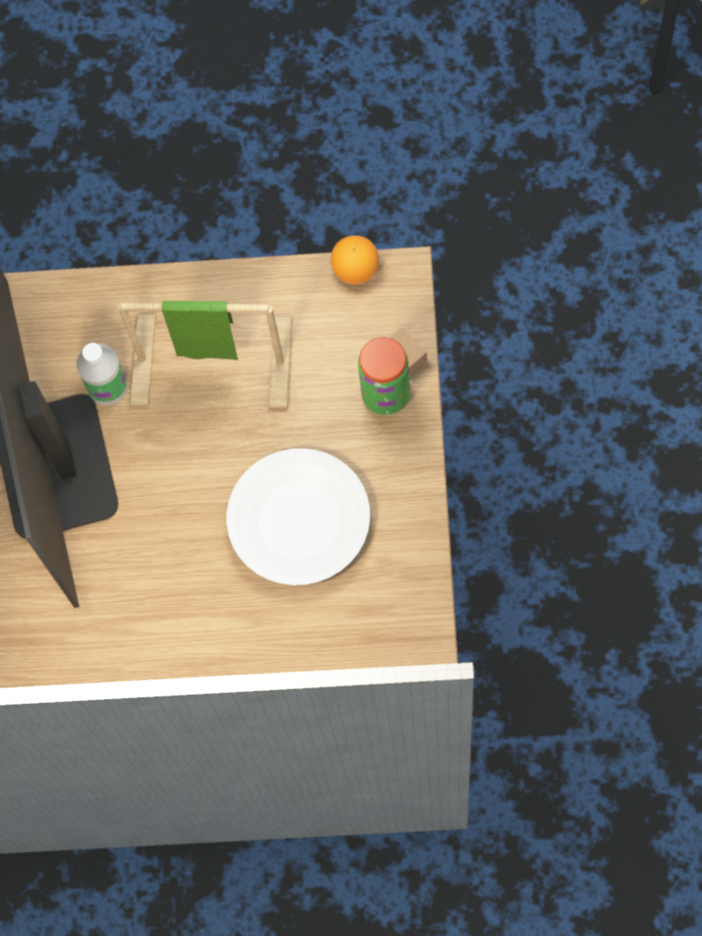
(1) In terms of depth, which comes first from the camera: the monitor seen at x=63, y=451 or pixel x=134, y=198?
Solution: The monitor seen at x=63, y=451
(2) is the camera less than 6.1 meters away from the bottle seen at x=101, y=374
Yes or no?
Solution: Yes
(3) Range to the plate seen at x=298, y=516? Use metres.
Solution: ~2.99 meters
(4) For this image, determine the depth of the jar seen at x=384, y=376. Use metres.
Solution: ~2.91 meters
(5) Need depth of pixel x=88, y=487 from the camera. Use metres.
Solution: ~3.02 meters
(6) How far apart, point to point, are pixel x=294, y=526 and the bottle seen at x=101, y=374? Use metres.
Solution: ~0.39 meters
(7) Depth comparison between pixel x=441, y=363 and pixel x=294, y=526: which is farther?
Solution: Pixel x=441, y=363
